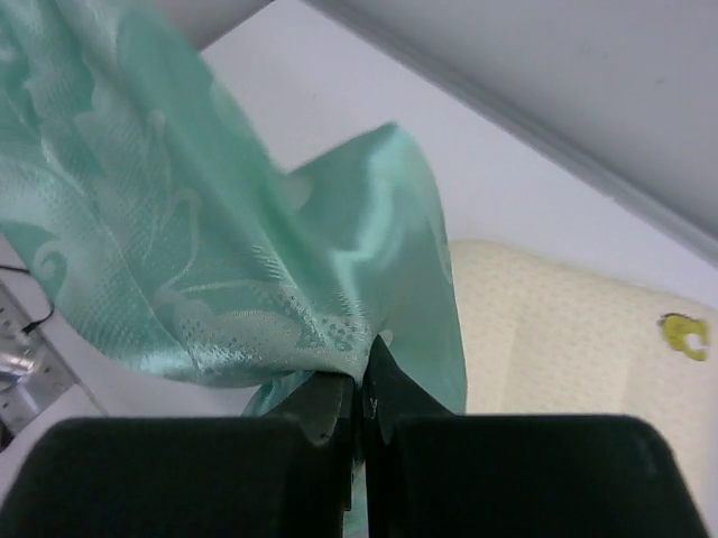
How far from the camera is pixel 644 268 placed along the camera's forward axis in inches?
24.28

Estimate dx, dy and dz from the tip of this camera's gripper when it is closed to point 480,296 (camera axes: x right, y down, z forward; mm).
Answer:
(143, 6, 387)

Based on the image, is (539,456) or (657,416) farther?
(657,416)

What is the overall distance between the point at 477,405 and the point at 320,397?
1.440 feet

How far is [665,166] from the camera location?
62.8 centimetres

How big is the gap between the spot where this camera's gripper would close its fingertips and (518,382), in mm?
406

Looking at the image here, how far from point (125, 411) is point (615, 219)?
2.374 feet

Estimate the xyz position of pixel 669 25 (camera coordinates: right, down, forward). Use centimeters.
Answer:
(35.5, -28.8, 50.9)

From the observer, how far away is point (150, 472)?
3.1 cm

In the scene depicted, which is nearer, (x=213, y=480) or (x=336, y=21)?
(x=213, y=480)

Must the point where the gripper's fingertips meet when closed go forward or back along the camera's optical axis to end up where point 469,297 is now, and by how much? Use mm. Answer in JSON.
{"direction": "forward", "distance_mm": 387}

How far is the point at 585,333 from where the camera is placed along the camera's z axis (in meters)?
0.535

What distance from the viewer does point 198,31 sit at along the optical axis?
2.888 ft

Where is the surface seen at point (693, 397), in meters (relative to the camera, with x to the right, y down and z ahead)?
(0.407, 0.155, 0.539)

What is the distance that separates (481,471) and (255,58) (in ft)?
2.858

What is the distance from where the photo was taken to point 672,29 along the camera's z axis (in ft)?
1.673

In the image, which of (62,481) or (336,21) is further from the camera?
(336,21)

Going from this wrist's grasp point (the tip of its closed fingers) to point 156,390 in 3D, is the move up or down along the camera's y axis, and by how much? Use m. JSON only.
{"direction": "down", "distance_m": 0.127}

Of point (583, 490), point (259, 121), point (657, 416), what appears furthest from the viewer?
point (259, 121)

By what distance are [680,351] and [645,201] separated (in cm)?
24.1

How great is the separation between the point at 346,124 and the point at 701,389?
0.620 m

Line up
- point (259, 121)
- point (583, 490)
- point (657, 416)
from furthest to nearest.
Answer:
1. point (259, 121)
2. point (657, 416)
3. point (583, 490)

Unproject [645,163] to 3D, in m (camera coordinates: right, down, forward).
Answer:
(0.416, -0.161, 0.645)

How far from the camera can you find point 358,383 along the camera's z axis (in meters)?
0.099

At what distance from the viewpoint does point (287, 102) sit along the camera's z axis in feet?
2.426

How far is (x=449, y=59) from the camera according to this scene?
0.765 metres

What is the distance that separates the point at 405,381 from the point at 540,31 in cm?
67.9
